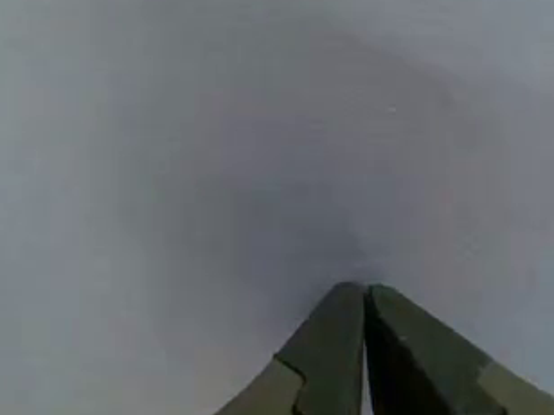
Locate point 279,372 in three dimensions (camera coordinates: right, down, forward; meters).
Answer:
(0.000, 0.020, 0.071)

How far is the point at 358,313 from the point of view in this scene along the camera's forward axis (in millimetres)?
91

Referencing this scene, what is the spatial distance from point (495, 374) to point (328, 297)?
36 mm

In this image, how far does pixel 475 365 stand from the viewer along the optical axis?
0.071 meters

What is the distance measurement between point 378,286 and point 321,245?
0.043 feet

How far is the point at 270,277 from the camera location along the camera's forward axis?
0.109 m

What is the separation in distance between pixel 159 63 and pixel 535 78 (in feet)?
0.213

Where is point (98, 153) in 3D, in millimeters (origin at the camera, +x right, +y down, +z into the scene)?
(-30, -9, 100)

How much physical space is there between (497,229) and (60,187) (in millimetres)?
80

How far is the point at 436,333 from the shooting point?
0.082 meters

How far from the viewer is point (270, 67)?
9.8 centimetres

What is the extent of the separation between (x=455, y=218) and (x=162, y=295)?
56 millimetres

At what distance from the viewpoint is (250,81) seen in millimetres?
98

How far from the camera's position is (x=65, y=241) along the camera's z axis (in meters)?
0.104

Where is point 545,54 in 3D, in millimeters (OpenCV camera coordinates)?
(47, -27, 99)

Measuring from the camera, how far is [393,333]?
3.26 inches

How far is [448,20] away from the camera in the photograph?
0.318ft

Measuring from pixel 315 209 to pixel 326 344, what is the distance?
0.032m
